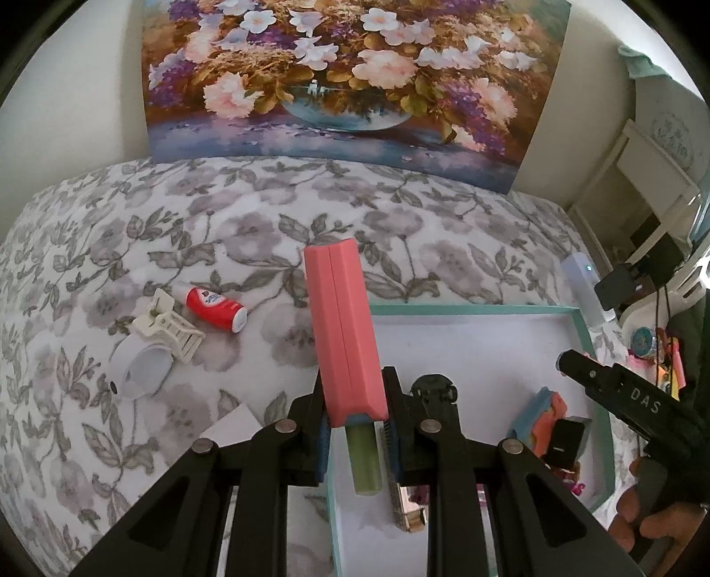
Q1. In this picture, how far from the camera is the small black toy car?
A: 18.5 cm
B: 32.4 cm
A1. A

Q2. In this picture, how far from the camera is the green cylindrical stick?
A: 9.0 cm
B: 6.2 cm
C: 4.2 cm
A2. A

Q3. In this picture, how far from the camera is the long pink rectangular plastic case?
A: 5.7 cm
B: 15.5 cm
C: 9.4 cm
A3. C

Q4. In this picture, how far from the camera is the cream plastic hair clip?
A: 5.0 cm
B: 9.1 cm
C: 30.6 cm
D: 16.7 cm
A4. D

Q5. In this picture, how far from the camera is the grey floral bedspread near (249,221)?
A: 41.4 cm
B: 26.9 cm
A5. B

